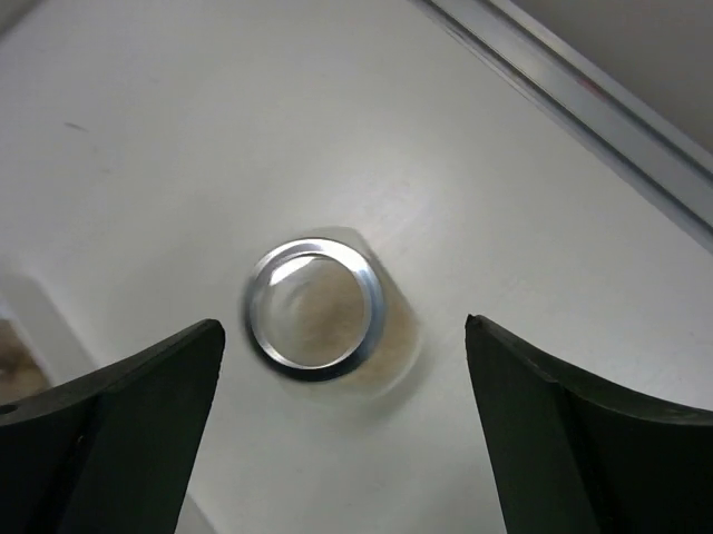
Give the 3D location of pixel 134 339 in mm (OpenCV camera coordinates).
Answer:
(-164, 51, 320)

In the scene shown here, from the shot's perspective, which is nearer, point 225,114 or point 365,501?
point 365,501

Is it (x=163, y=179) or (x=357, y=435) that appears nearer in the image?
(x=357, y=435)

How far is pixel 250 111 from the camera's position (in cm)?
33.9

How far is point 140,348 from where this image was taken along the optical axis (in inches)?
12.55

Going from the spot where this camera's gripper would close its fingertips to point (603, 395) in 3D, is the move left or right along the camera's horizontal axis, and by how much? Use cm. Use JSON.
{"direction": "right", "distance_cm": 5.0}

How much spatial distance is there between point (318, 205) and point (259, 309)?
128 mm

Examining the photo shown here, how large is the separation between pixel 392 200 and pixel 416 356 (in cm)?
10.9

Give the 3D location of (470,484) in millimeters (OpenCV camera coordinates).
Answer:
(70, 135, 275)

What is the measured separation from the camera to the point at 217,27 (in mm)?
357

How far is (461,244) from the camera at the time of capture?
0.301 m

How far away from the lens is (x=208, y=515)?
0.293 m

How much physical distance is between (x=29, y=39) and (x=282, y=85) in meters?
0.241

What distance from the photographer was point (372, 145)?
0.321m

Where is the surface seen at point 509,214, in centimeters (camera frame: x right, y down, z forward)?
(10.3, -3.8, 30.0)

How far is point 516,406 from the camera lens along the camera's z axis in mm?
102

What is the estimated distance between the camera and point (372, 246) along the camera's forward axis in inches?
12.14

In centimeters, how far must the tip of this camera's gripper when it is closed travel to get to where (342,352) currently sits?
15.3

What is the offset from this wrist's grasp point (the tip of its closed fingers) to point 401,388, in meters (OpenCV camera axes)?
(0.033, 0.059, 0.141)

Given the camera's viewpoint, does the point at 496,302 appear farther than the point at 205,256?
No

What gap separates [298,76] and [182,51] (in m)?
0.104

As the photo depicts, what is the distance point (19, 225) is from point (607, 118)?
1.496 ft

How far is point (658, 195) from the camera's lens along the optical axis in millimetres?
293

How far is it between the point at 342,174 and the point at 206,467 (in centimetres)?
22.6

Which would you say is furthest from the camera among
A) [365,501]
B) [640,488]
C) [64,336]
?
[64,336]

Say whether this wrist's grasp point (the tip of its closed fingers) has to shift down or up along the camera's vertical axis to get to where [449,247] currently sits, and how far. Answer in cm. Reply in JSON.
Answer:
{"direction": "up", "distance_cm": 3.5}

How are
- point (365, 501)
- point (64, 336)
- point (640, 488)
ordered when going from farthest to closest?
point (64, 336) > point (365, 501) > point (640, 488)
